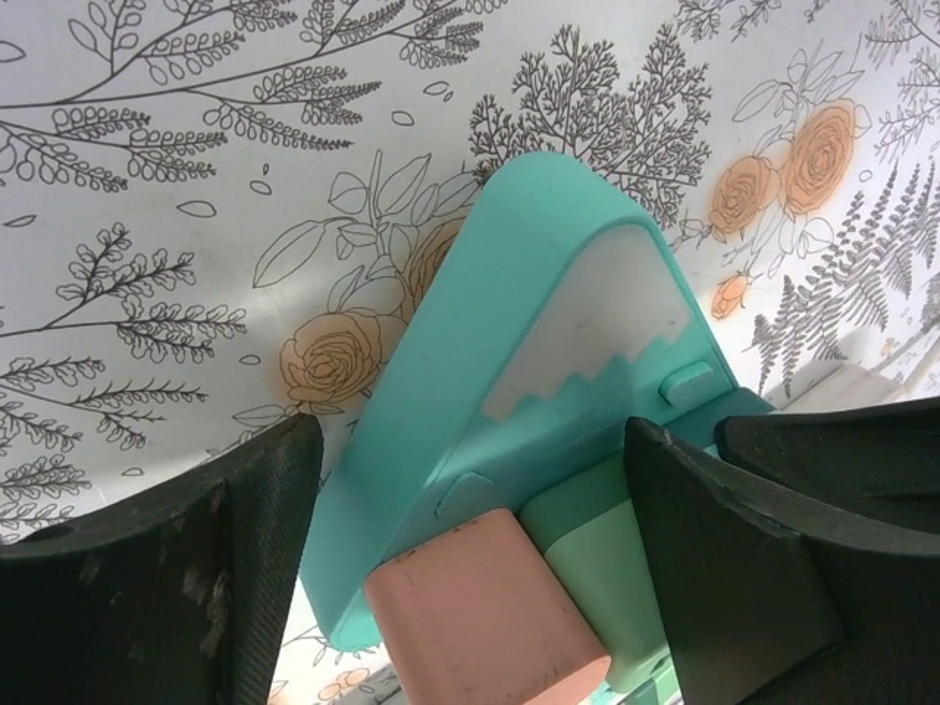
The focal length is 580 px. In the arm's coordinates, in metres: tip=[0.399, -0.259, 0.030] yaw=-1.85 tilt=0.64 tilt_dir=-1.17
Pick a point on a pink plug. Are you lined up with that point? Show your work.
Pink plug: pixel (486, 623)
Where the gripper would land if it went straight down: (469, 426)
Error right in the picture ≈ -0.018 m, after correcting for the viewing angle (in raw pixels, the point is right of the landing spot)
Error up in the picture ≈ -0.020 m
Picture right, in the arm's axes = (cos(yaw), sin(yaw)) = (cos(-1.85), sin(-1.85)) = (-0.276, -0.961)
Picture up, in the arm's axes = (-sin(yaw), cos(yaw)) = (0.961, -0.276)
Move = error right * picture right + error up * picture up = -0.018 * (-0.276, -0.961) + (-0.020) * (0.961, -0.276) = (-0.014, 0.023) m
New position = tip + move = (0.399, -0.259) + (-0.014, 0.023) = (0.385, -0.236) m
Distance to move = sqrt((-0.014)^2 + 0.023^2) = 0.027 m
Lined up (within 0.02 m)? 0.027 >= 0.02, so no
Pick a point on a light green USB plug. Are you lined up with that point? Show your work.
Light green USB plug: pixel (595, 566)
Where the gripper would land if it went straight down: (469, 426)
Error right in the picture ≈ 0.009 m
Error up in the picture ≈ -0.016 m
Picture right, in the arm's axes = (cos(yaw), sin(yaw)) = (cos(-1.85), sin(-1.85)) = (-0.276, -0.961)
Picture up, in the arm's axes = (-sin(yaw), cos(yaw)) = (0.961, -0.276)
Move = error right * picture right + error up * picture up = 0.009 * (-0.276, -0.961) + (-0.016) * (0.961, -0.276) = (-0.018, -0.004) m
New position = tip + move = (0.399, -0.259) + (-0.018, -0.004) = (0.381, -0.263) m
Distance to move = sqrt((-0.018)^2 + (-0.004)^2) = 0.018 m
Lined up (within 0.02 m)? 0.018 < 0.02, so yes
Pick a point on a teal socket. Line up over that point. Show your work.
Teal socket: pixel (441, 382)
Where the gripper would land if it went straight down: (469, 426)
Error right in the picture ≈ -0.013 m
Error up in the picture ≈ 0.023 m
Picture right, in the arm's axes = (cos(yaw), sin(yaw)) = (cos(-1.85), sin(-1.85)) = (-0.276, -0.961)
Picture up, in the arm's axes = (-sin(yaw), cos(yaw)) = (0.961, -0.276)
Move = error right * picture right + error up * picture up = -0.013 * (-0.276, -0.961) + 0.023 * (0.961, -0.276) = (0.026, 0.006) m
New position = tip + move = (0.399, -0.259) + (0.026, 0.006) = (0.425, -0.253) m
Distance to move = sqrt(0.026^2 + 0.006^2) = 0.027 m
Already lined up (within 0.02 m)? 0.027 >= 0.02, so no
